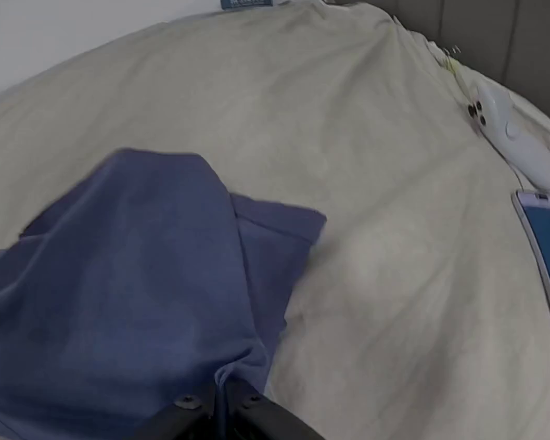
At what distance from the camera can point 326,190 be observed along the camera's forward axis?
219mm

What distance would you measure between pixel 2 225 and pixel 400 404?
1.233 ft

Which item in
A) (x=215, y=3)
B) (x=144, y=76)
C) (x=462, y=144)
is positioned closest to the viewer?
(x=462, y=144)

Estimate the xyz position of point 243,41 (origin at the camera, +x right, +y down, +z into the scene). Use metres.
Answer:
(-0.044, -0.319, 0.469)

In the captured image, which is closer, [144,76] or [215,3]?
[144,76]

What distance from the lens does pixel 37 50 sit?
30.26 inches

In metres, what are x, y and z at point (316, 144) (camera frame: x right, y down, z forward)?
(0.037, -0.066, 0.254)

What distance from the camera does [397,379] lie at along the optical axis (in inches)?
5.12

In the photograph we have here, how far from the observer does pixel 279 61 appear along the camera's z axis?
379 mm

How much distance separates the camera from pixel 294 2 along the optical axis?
844 mm

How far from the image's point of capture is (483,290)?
158 mm

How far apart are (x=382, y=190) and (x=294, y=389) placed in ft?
0.500

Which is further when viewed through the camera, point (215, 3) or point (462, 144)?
point (215, 3)

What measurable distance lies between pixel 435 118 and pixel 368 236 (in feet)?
0.617

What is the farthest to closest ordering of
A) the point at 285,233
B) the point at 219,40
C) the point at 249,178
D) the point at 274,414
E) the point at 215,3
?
the point at 215,3 > the point at 219,40 > the point at 249,178 > the point at 285,233 > the point at 274,414

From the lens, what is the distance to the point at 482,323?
14.4cm

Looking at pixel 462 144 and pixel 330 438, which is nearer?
pixel 330 438

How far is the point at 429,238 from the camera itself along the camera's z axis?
18.5 centimetres

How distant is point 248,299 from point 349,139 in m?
0.178

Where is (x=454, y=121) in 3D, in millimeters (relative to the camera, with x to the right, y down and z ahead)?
(198, -110, 279)

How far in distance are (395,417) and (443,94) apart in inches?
13.76

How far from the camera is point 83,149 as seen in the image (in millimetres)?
290

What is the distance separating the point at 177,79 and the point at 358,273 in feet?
1.195
